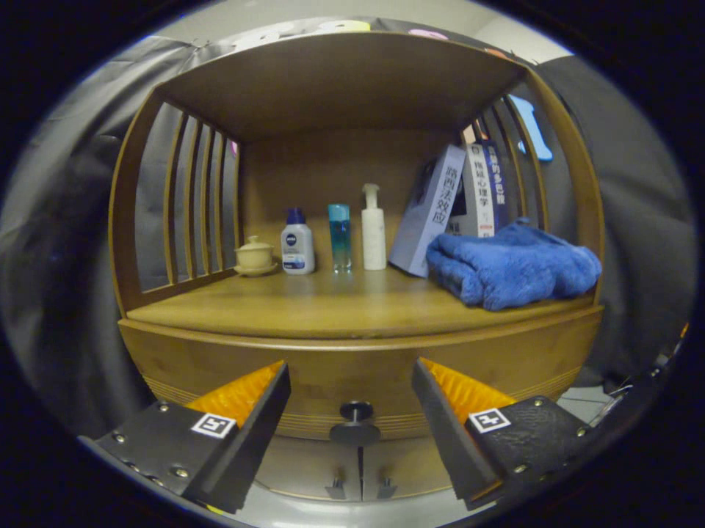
- Which one is less deep in the scene, pixel x=358, y=138 or pixel x=377, y=406?
- Pixel x=377, y=406.
- How much is the distance from pixel x=377, y=406 to pixel x=275, y=139 in centimetres?
- 61.9 cm.
- pixel x=443, y=243 further from lens than pixel x=286, y=276
True or false?
- False.
- So is pixel x=196, y=167 further from the camera than 19 cm, would you say? True or false?
- True.
